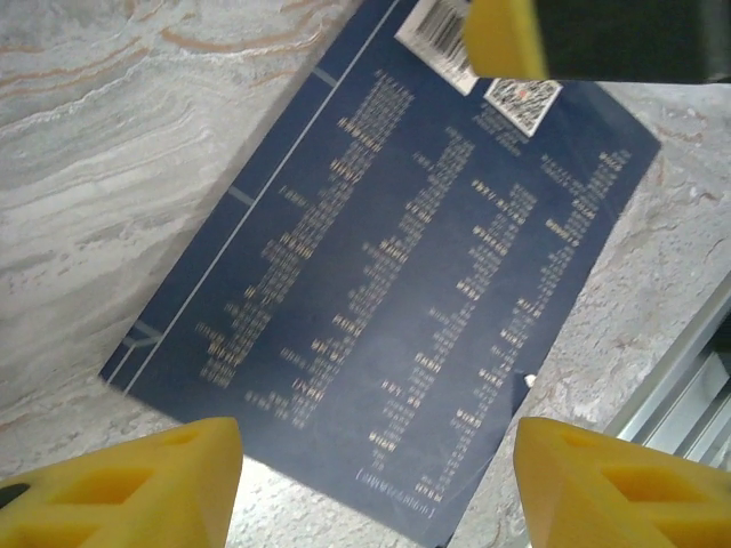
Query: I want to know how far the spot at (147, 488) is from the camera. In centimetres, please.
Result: 6.4
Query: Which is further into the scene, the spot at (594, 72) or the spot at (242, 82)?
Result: spot at (242, 82)
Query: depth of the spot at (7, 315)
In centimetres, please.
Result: 12.6
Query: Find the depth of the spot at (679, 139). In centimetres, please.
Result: 22.6
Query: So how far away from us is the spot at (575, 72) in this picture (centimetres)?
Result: 10.3
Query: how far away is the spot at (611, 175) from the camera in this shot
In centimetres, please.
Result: 19.3
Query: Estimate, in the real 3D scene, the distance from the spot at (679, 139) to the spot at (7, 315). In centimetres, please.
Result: 29.0
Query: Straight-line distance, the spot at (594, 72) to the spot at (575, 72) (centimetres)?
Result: 0.4
